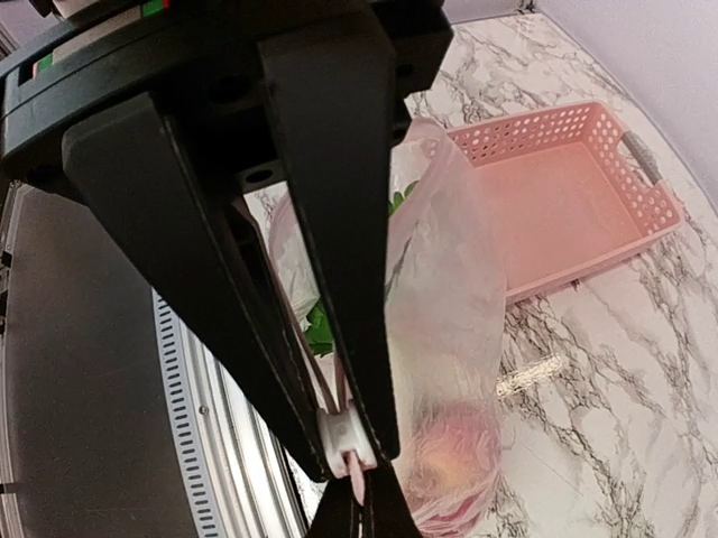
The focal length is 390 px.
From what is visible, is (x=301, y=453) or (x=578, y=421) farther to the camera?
(x=578, y=421)

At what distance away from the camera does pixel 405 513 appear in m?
0.064

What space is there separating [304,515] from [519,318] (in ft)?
1.061

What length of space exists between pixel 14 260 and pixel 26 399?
0.301 m

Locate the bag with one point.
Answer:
(449, 291)

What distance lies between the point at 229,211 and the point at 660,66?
2.383 ft

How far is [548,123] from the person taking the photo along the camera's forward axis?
44.7 centimetres

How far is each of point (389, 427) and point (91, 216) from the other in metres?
0.698

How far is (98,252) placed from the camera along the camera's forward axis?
0.541 meters

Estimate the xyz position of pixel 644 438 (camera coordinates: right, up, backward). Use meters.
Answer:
(0.341, -0.200, -0.326)

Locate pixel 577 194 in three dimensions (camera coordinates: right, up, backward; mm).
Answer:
(308, 97, -457)

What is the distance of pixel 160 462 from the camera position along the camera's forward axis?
0.397 metres

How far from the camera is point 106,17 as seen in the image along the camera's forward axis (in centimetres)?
5.0

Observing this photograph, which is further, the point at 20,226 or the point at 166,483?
the point at 20,226

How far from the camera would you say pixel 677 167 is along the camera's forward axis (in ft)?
1.486

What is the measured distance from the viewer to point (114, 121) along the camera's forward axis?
4.7cm

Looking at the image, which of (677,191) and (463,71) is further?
(463,71)

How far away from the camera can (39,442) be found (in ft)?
1.385
